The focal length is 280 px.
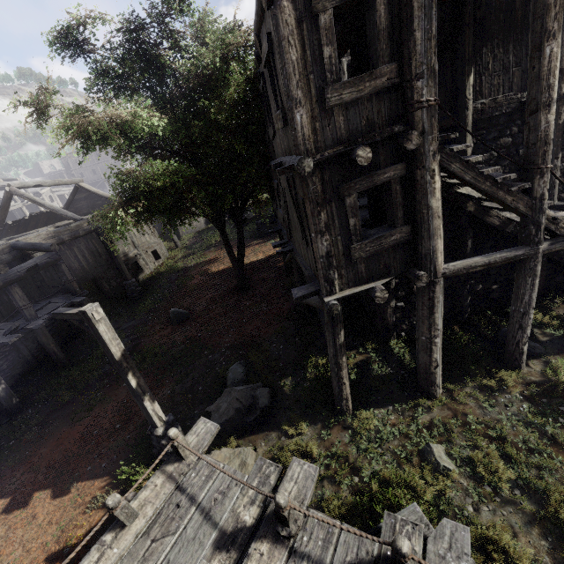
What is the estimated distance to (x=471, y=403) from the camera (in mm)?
6945

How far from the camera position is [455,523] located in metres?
3.77

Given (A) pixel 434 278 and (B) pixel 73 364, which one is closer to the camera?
(A) pixel 434 278

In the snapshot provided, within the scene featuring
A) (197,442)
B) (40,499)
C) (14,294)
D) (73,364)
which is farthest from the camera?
(73,364)

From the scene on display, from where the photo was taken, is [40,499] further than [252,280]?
No

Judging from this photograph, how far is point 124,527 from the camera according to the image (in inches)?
171

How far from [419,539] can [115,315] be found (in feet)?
57.2

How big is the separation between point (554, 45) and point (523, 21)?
284cm

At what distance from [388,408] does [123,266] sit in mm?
16749

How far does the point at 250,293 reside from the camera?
49.1 ft

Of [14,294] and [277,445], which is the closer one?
[277,445]

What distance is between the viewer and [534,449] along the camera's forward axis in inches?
229

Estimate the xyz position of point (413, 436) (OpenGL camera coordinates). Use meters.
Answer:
(3.07, -3.61, -6.57)

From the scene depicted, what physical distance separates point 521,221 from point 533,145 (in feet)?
5.02

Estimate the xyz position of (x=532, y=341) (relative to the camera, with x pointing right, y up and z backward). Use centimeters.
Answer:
(715, -170, -805)

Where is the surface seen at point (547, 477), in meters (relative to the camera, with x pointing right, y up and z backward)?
(5.08, -3.73, -5.39)

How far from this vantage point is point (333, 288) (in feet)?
19.9

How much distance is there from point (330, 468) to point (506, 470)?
11.5 ft

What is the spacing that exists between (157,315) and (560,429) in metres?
16.1

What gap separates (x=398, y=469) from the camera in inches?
238

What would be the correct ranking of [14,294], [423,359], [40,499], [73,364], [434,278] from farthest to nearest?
1. [73,364]
2. [14,294]
3. [40,499]
4. [423,359]
5. [434,278]

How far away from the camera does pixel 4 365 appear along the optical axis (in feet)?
42.1

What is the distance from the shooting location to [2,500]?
316 inches
